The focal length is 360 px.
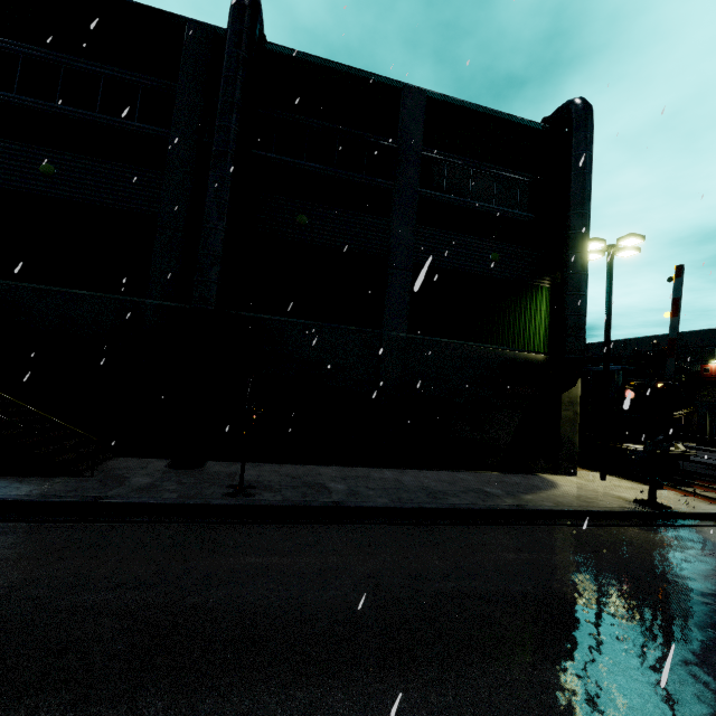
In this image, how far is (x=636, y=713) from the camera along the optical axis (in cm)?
367

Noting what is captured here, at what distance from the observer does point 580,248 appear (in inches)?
555

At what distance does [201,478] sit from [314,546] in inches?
174

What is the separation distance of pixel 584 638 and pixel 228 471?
8.95 metres

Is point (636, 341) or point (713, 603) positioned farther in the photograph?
point (636, 341)

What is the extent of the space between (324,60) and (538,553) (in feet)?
56.2

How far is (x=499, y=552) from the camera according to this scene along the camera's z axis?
24.0ft

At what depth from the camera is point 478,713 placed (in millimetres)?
3498

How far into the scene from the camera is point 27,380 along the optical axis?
427 inches

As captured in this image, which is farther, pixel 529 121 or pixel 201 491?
pixel 529 121

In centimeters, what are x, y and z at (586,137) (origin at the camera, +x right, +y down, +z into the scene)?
(926, -894, 1449)

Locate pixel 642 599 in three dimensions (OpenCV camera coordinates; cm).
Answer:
(474, 402, 596)

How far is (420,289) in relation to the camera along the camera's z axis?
46.0 feet

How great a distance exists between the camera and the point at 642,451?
1130 cm

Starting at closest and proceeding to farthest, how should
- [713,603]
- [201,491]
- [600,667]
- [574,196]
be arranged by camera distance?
[600,667], [713,603], [201,491], [574,196]

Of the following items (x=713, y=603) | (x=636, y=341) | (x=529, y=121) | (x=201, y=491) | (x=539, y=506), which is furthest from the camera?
(x=636, y=341)

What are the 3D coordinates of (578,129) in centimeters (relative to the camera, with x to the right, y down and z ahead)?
(903, -935, 1462)

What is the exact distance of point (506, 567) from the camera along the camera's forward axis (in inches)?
261

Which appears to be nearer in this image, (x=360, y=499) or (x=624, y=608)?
(x=624, y=608)

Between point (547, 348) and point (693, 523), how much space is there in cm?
728

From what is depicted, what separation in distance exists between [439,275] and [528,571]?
10519 mm

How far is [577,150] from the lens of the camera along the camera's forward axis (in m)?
14.5

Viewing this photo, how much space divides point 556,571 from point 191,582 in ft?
20.8
